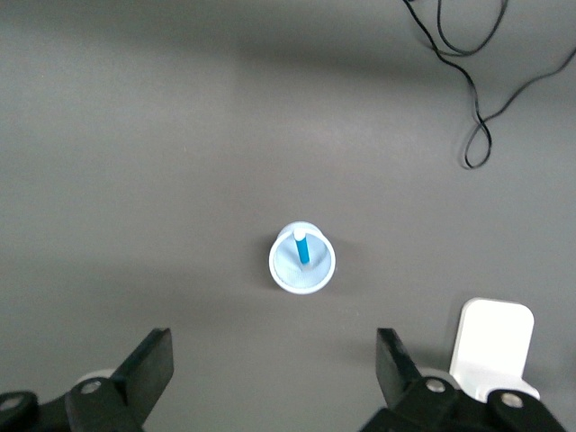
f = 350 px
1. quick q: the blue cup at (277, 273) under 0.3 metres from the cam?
No
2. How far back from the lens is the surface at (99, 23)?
0.520 metres
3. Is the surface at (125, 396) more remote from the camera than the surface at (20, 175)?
No
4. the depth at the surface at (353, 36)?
0.534 metres
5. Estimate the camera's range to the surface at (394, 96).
0.547 metres
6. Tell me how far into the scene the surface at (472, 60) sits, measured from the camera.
0.543 metres
